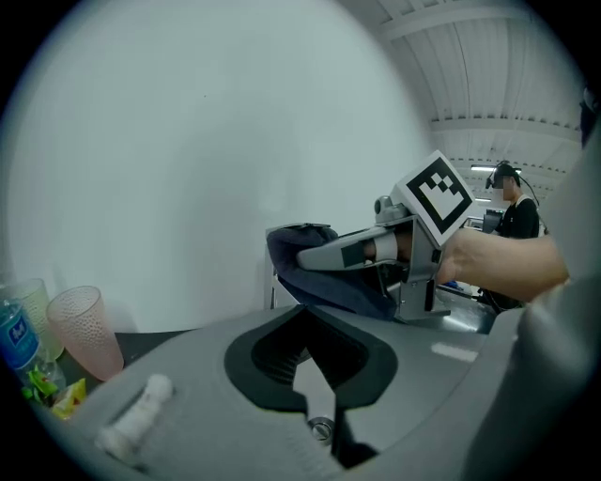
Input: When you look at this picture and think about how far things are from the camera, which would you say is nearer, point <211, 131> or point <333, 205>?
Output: Point <211, 131>.
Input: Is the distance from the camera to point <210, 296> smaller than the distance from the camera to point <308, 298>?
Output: No.
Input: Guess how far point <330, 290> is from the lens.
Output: 14 cm.
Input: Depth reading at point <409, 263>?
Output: 10 cm.
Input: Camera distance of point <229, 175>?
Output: 19 cm.
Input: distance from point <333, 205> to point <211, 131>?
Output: 29 cm.
